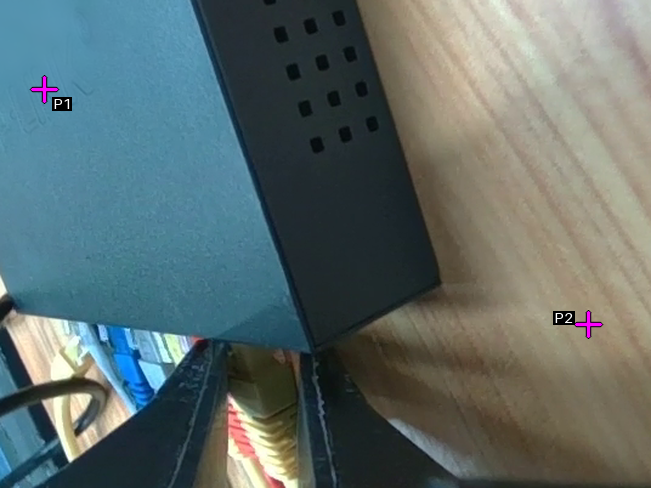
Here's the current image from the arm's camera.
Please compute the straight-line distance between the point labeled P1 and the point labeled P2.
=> 105 millimetres
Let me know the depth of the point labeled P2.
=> 99 millimetres
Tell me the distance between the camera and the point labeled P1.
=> 145 millimetres
